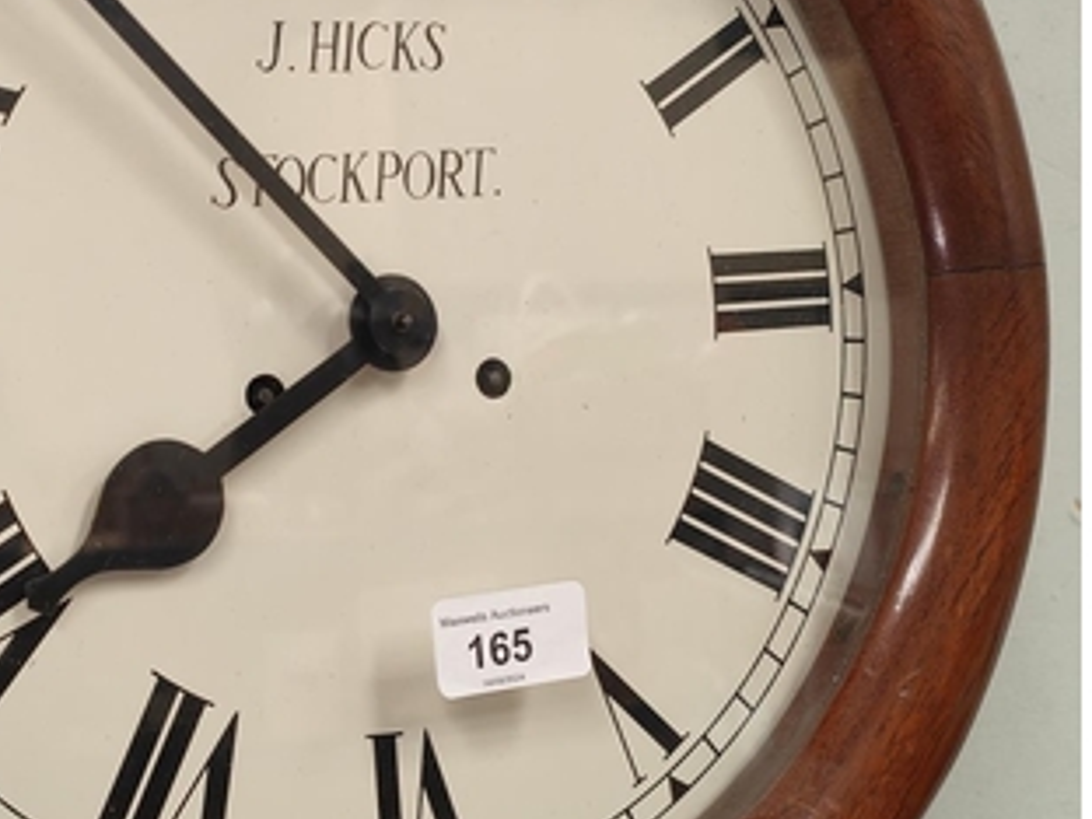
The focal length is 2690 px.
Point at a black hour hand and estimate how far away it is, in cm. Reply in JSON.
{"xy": [190, 477], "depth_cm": 62.3}
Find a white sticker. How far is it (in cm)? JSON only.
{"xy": [512, 638], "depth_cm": 65.1}
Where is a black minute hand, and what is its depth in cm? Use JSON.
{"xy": [162, 64], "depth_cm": 62.5}
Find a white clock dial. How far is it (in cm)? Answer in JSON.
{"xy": [180, 302], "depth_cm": 63.1}
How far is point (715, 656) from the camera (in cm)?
67.3
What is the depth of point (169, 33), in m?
0.63
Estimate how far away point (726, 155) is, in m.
0.68
